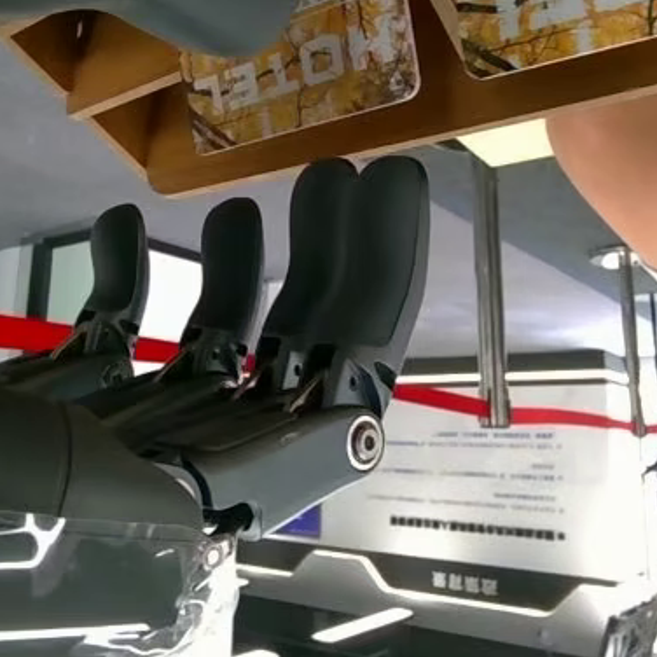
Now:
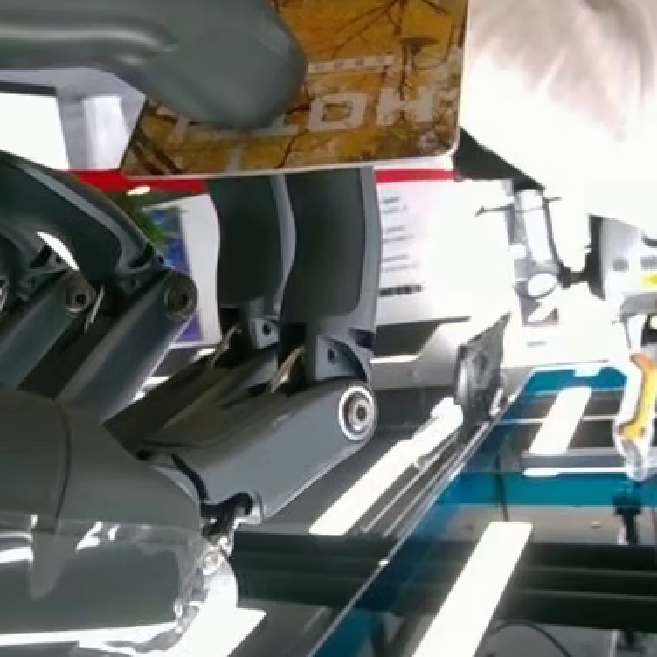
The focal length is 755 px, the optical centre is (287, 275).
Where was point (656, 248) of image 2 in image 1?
out of view
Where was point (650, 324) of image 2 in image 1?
out of view
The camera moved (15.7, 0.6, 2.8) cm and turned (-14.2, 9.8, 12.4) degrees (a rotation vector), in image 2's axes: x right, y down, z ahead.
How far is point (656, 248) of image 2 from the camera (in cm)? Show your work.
Same point in image 1: out of view, so can't triangulate
Estimated depth ≈ 159.5 cm
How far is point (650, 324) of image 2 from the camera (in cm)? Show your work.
Same point in image 1: out of view, so can't triangulate
Estimated depth ≈ 162.8 cm
